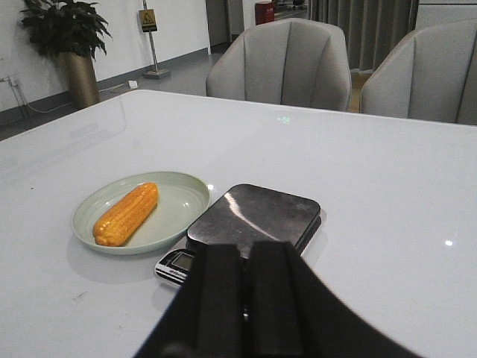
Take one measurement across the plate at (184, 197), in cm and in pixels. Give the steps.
Actual span ≈ 19.1 cm
Edges: (73, 230), (209, 196)
Apparent span = √((209 - 73)² + (230 - 196)²) = 140 px
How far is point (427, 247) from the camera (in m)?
0.456
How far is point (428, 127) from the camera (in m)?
0.779
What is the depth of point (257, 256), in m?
0.106
